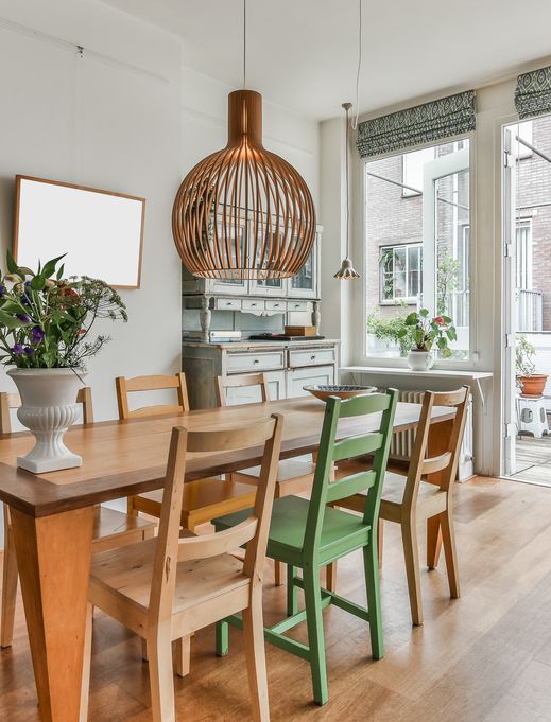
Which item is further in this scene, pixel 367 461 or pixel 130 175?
pixel 367 461

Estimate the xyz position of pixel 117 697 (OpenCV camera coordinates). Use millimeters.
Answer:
(-484, 1029, 1807)

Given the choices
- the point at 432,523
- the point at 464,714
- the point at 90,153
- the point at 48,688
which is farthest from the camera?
the point at 90,153

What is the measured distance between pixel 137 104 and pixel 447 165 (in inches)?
99.9

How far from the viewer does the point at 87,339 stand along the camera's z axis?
3.37m

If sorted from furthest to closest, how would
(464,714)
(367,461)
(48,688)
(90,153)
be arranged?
(367,461) → (90,153) → (464,714) → (48,688)

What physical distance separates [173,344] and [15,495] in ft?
8.11

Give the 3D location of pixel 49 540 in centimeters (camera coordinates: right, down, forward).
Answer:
(-53, 42, 138)

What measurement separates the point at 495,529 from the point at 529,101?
9.73 ft

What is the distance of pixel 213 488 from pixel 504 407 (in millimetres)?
2858

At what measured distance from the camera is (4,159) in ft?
9.77

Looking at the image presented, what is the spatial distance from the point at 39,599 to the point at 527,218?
7468 mm

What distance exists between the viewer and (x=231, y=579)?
63.6 inches

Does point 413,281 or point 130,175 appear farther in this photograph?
point 413,281

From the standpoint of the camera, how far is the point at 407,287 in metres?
5.02

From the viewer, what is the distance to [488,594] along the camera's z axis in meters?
2.50

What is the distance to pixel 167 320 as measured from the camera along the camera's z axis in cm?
380

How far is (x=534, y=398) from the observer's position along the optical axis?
6.27 m

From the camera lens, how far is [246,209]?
2.13 metres

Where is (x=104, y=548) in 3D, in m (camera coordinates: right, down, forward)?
(-0.56, 0.62, 1.93)

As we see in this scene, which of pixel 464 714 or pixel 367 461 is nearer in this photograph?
pixel 464 714

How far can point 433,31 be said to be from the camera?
12.0 feet

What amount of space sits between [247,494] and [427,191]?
11.5 ft
